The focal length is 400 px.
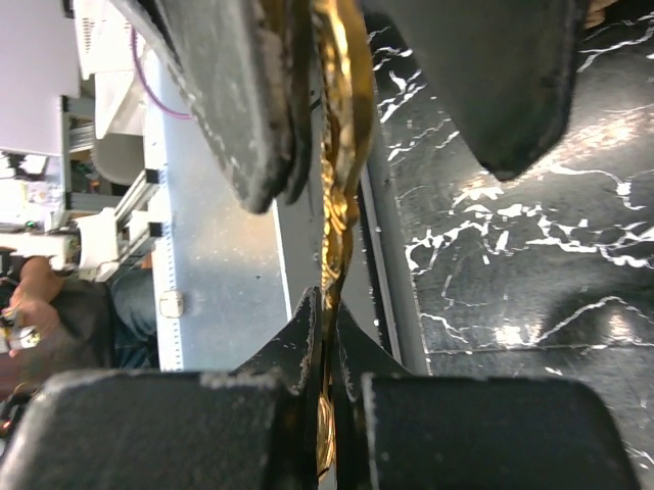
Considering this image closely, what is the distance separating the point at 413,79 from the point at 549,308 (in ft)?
0.644

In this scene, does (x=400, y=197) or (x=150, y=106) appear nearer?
(x=400, y=197)

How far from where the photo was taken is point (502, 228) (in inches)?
10.18

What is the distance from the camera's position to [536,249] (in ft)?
0.793

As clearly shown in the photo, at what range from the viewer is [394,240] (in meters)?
0.330

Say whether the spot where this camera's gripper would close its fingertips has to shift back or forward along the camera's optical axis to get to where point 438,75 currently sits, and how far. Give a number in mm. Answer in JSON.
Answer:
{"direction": "back", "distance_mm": 79}

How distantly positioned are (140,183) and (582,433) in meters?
0.845

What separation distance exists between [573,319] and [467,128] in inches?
8.08

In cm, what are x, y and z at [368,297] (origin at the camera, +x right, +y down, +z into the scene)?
(3.2, 4.2, 34.6)

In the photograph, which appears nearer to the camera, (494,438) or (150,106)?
(494,438)

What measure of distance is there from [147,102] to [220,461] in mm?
939

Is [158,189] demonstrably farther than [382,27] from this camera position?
Yes

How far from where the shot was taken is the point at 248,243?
0.501 metres

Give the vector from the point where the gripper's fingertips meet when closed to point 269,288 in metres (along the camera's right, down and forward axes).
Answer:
(-0.070, 0.026, 0.316)

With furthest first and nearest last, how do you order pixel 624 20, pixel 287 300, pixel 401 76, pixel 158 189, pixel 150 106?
pixel 150 106, pixel 158 189, pixel 287 300, pixel 401 76, pixel 624 20

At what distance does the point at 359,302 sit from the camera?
0.354m

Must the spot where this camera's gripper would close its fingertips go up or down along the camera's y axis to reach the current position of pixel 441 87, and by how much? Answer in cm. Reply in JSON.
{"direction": "up", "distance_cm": 4.8}

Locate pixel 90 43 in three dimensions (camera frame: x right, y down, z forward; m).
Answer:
(-0.531, -0.455, 0.873)

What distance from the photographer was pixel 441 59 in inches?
2.70

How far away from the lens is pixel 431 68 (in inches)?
2.79

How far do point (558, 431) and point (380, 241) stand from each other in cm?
31.5

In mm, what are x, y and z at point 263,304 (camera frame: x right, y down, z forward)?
(-81, 66, 475)

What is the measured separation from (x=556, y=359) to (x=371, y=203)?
7.28 inches

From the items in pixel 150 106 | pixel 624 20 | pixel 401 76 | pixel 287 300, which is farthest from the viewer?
pixel 150 106

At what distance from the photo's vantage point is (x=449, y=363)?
11.34 inches

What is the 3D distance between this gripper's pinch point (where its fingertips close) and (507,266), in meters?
0.157

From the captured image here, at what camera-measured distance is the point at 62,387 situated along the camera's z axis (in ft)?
0.108
